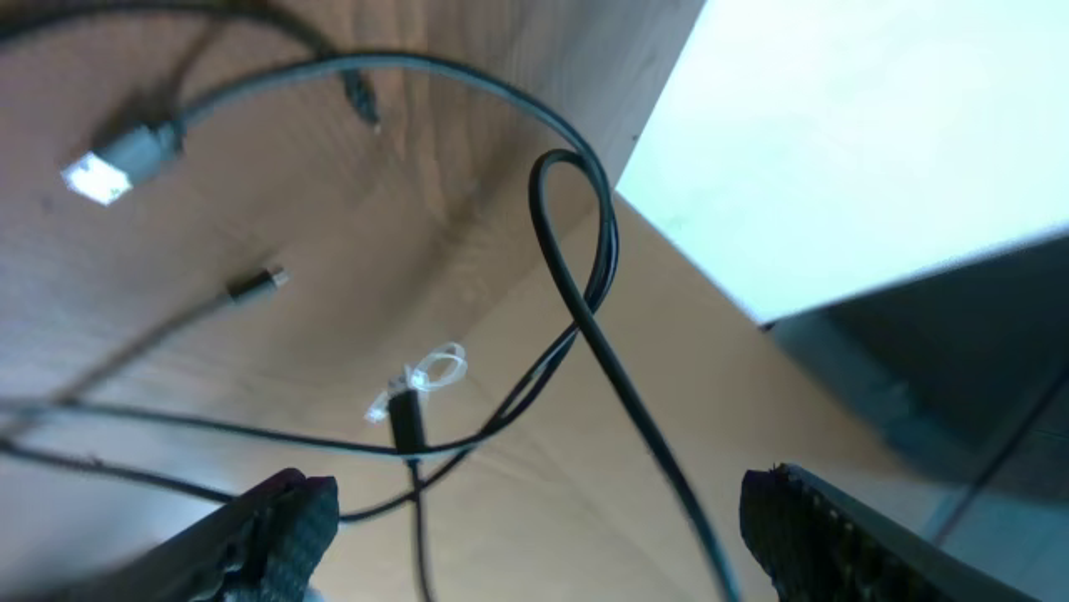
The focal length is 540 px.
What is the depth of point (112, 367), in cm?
24.6
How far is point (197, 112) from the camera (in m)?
0.18
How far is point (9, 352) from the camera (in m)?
0.19
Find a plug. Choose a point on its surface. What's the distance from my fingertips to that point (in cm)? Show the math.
Where the fingertips would meet: pixel (533, 493), depth ≈ 9.5 cm
Plug: pixel (127, 159), depth ≈ 17.0 cm
Forward = object depth - fingertip depth = 17.0 - 9.5 = 7.5 cm
Right of the fingertips ≈ -12.9 cm
Down from the fingertips ≈ -7.9 cm
Straight-line distance = sqrt(forward^2 + right^2 + down^2) = sqrt(7.5^2 + (-12.9)^2 + (-7.9)^2) = 16.9 cm
